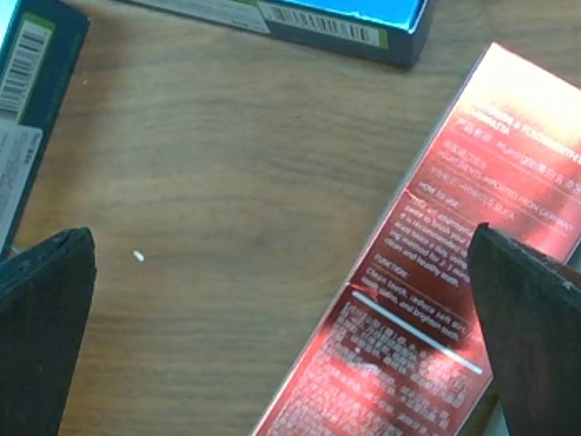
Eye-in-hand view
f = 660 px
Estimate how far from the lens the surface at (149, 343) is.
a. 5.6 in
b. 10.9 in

b

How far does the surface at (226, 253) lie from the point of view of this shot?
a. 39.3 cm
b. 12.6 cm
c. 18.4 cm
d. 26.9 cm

d

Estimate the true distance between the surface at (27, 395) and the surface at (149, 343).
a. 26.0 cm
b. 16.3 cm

b

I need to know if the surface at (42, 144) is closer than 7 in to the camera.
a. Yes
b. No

b

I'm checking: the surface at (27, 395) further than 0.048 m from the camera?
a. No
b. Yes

b

